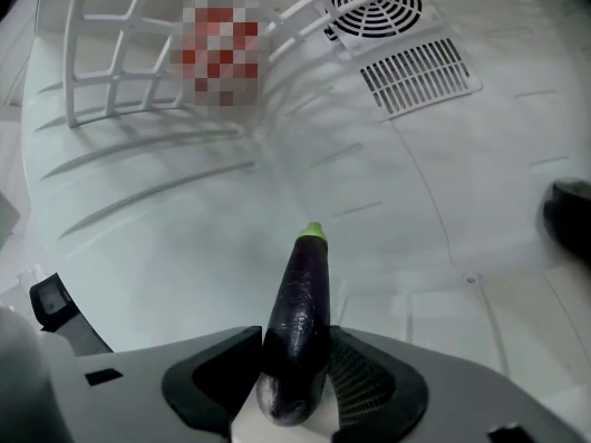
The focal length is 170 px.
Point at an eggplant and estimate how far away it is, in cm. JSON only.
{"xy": [300, 302], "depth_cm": 9.3}
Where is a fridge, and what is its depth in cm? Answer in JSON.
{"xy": [216, 214], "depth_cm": 13.1}
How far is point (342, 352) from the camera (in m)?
0.07
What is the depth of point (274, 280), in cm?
16.8
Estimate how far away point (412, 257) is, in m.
0.15
